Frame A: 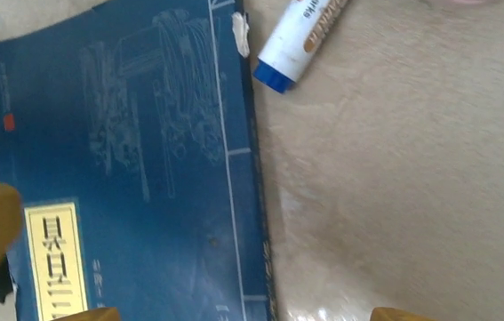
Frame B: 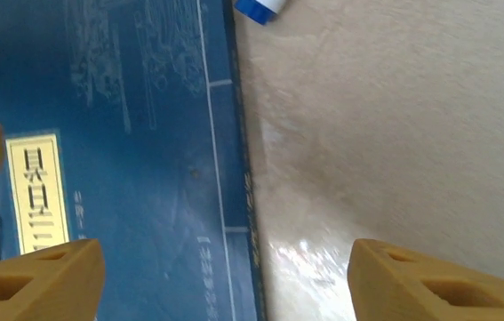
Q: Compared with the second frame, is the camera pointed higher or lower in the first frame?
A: higher
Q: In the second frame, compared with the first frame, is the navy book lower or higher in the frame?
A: higher
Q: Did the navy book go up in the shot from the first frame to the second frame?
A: yes
